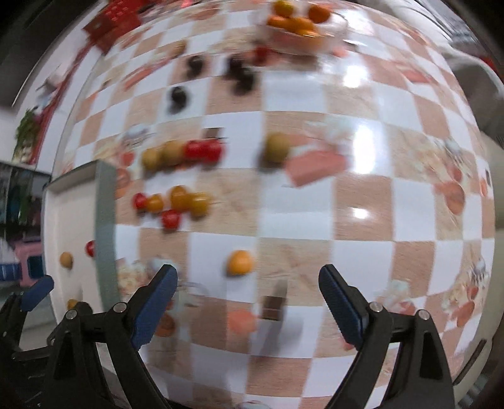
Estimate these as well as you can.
To get to the tan round fruit at [277, 147], what vertical direction in the photo does the white shallow box at [86, 222] need to move in? up
If the white shallow box at [86, 222] marks the destination, how far should the yellow round fruit at [240, 261] travel left/right, up/down and forward/back as the camera sees it? In mm, please. Use signs: + is right and up and forward. (-228, +27, +56)
In the frame, is the tan round fruit at [277, 147] to the right or to the left of the red tomato at [170, 217]? right
To put the tan round fruit at [277, 147] at the red tomato at [170, 217], which way in the frame must it move? Answer with up or down. down
Is the yellow round fruit at [240, 261] wider than what fits between fingers that open to 49 millimeters? nope
